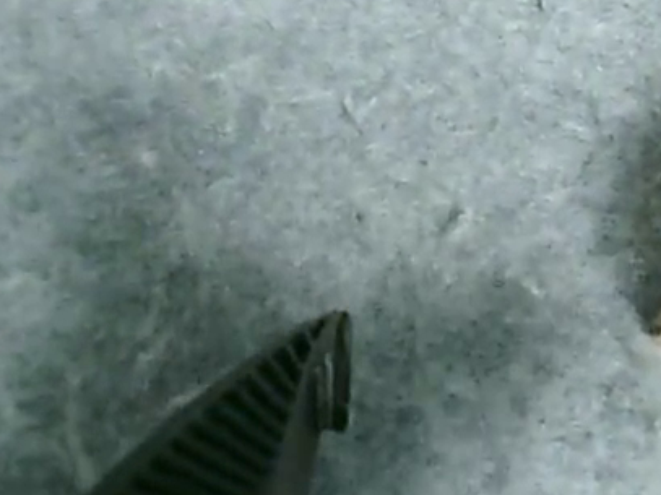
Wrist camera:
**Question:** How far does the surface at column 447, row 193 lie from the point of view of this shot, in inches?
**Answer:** 7.3 in

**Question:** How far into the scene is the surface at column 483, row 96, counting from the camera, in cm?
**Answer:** 20.1 cm

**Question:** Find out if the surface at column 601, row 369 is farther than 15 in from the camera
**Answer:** no

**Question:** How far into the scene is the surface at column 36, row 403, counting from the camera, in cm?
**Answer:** 15.9 cm

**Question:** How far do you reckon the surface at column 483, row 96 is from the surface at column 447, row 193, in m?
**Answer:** 0.035 m

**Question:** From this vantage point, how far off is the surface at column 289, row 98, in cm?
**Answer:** 19.7 cm

